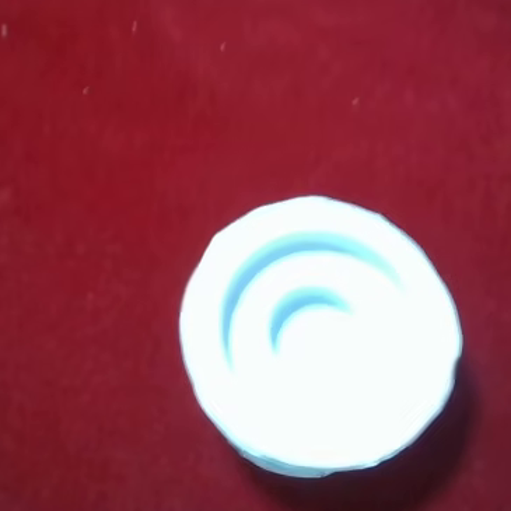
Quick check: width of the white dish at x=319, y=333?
Somewhere near 10.4 cm.

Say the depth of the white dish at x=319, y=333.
About 33.7 cm from the camera.

